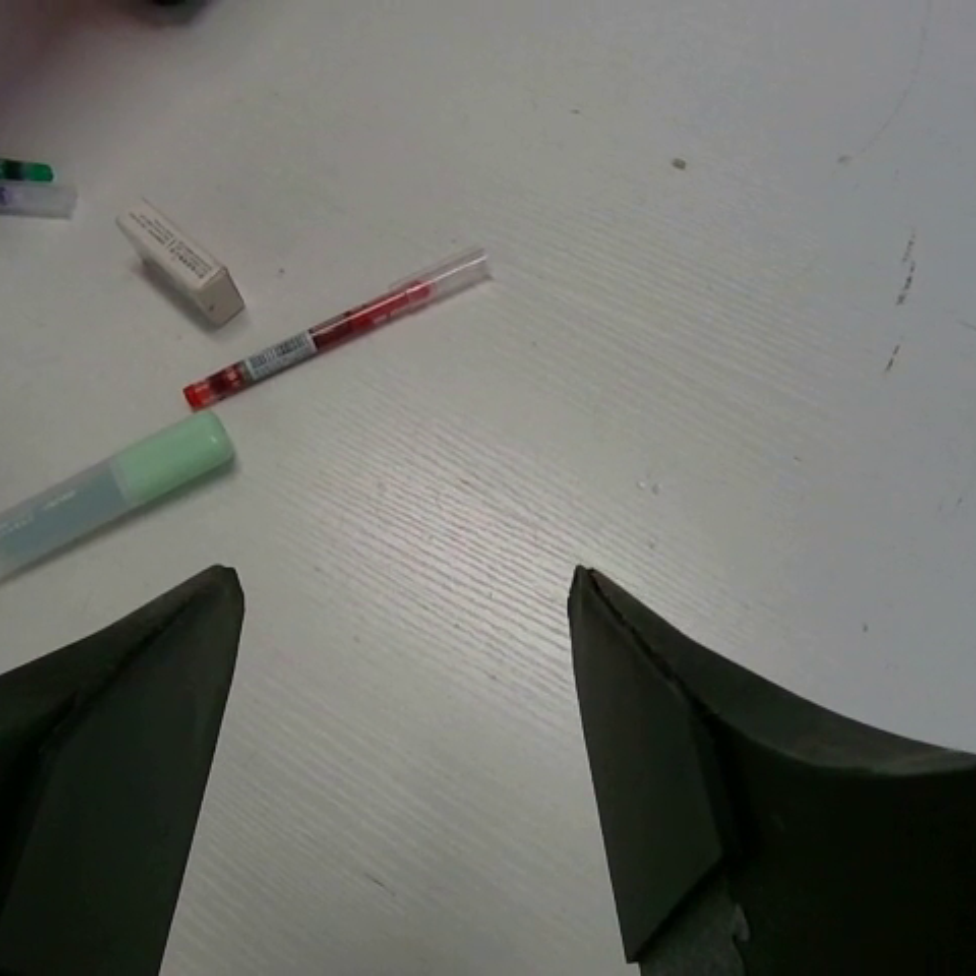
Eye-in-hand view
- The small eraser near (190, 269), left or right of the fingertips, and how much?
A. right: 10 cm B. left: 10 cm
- B
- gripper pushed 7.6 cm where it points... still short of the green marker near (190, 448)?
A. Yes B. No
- A
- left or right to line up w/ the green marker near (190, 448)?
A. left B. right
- A
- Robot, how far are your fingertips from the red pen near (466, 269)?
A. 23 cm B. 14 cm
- A
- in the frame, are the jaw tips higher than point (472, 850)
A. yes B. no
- A
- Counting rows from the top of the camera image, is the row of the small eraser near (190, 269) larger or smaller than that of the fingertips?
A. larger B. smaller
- B
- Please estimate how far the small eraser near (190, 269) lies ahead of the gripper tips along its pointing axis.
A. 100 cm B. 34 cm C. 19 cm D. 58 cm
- C
